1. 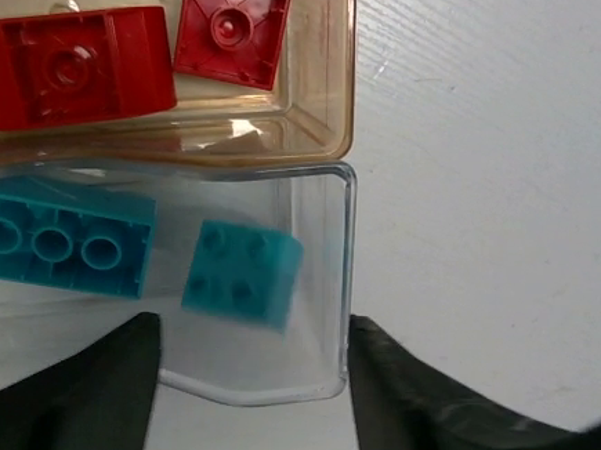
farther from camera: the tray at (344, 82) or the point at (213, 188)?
The point at (213, 188)
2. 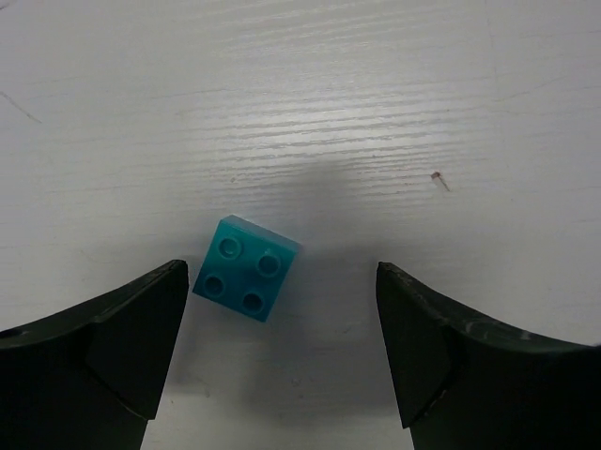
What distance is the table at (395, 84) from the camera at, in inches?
5.7 in
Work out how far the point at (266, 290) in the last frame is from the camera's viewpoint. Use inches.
5.7 in
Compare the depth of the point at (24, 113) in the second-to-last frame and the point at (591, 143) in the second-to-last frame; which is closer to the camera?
The point at (24, 113) in the second-to-last frame
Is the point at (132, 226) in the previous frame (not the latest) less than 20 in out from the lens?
Yep
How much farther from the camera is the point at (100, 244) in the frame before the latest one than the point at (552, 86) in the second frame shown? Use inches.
1.7 in
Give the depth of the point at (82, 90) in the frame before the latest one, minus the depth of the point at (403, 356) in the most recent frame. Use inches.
2.2 in
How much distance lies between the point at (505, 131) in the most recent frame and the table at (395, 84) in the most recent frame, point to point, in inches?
1.9 in
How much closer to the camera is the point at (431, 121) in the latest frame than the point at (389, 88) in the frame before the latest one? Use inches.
2.6 in
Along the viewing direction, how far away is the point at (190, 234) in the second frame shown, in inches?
6.3 in
